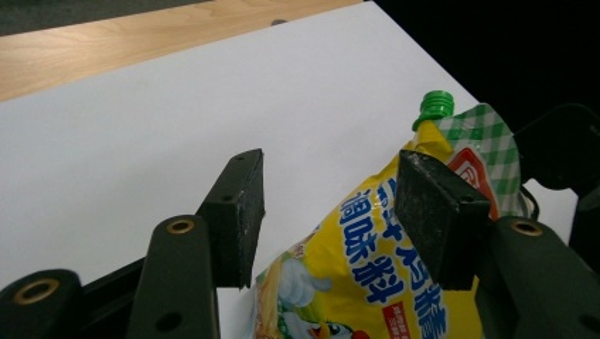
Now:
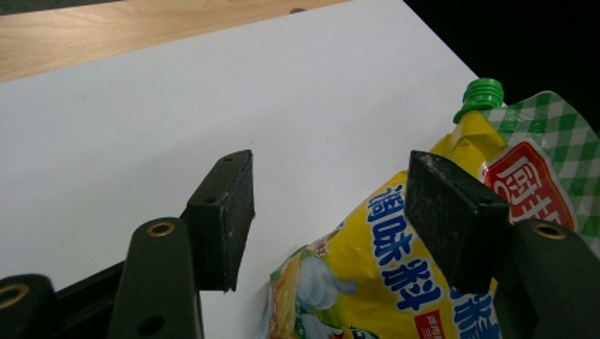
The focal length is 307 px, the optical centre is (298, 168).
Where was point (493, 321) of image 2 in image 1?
[441, 306]
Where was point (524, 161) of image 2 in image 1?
[467, 165]
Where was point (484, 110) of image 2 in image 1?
[436, 120]
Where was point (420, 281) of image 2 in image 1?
[386, 276]
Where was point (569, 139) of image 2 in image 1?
[498, 145]
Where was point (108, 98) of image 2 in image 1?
[95, 115]
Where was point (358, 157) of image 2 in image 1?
[340, 162]
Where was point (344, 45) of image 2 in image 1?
[324, 54]
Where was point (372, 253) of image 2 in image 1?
[344, 252]
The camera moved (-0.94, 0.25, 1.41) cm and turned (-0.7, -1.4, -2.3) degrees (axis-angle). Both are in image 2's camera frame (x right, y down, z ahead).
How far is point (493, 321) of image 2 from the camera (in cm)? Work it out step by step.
Match in image 1: (441, 306)
Lens distortion: small
With the camera's turn undone = (441, 306) rotated by (0.7, 1.4, 2.3) degrees = (444, 309)
Shift in x = 444 - 493 = -49 px
Pixels from centre = 444 - 298 = 146 px
Depth = (focal length × move right - pixels from centre × move ahead) / shift = (307 × (-0.94) - 146 × 1.41) / (-49) = (-288.58 - 205.86) / (-49) = -494.44 / (-49) = 10.1 cm
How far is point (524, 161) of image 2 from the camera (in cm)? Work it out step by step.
Match in image 1: (467, 165)
Lens distortion: small
With the camera's turn undone = (467, 165) rotated by (0.7, 1.4, 2.3) degrees = (477, 168)
Shift in x = 477 - 524 = -47 px
Pixels from centre = 477 - 298 = 179 px
Depth = (focal length × move right - pixels from centre × move ahead) / shift = (307 × (-0.94) - 179 × 1.41) / (-47) = (-288.58 - 252.39) / (-47) = -540.97 / (-47) = 11.5 cm
